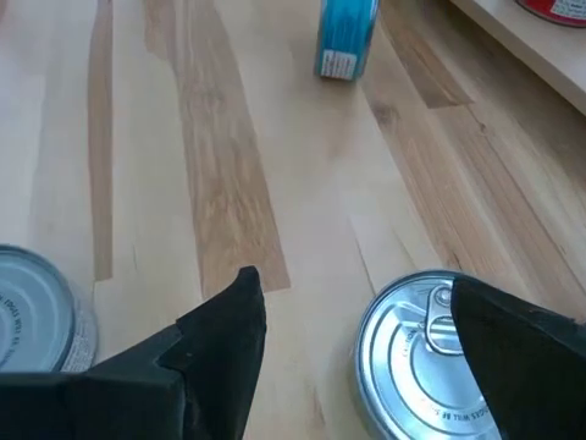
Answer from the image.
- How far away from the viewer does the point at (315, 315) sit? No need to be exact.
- 204 mm
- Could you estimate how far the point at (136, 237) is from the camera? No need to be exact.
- 227 mm
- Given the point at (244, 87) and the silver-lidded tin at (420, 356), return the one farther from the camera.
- The point at (244, 87)
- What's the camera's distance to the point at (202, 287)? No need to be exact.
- 211 mm
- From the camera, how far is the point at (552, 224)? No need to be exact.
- 237 mm
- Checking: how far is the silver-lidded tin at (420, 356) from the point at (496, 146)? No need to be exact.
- 180 mm
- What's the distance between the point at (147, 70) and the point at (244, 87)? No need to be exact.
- 73 mm
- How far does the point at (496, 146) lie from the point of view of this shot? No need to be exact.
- 272 mm
